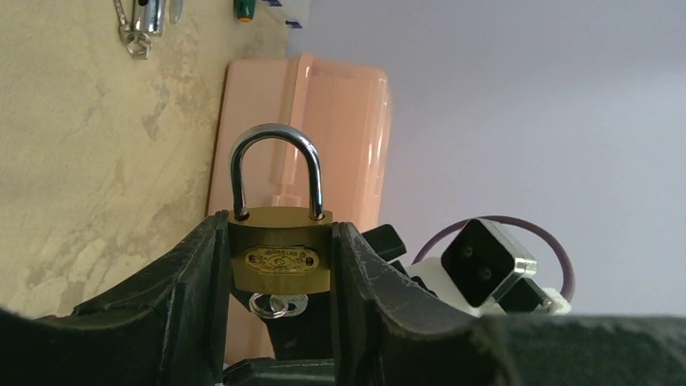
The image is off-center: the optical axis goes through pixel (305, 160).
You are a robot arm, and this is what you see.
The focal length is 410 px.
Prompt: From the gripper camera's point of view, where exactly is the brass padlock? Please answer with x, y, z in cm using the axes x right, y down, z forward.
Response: [-0.8, 2.5, 13.1]

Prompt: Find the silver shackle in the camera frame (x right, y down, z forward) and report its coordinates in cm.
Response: [-0.7, -0.9, 12.9]

